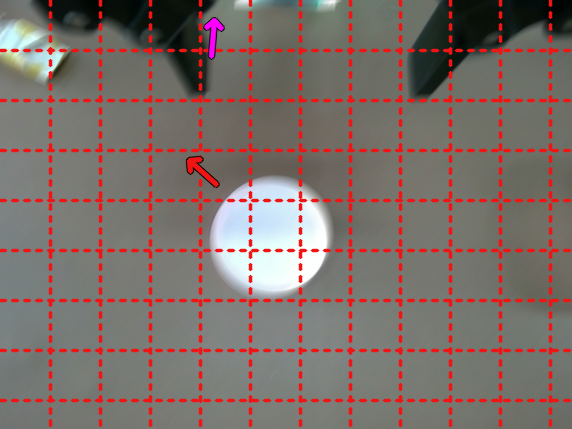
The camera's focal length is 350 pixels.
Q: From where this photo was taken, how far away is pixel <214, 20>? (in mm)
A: 657
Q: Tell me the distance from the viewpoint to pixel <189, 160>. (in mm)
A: 591
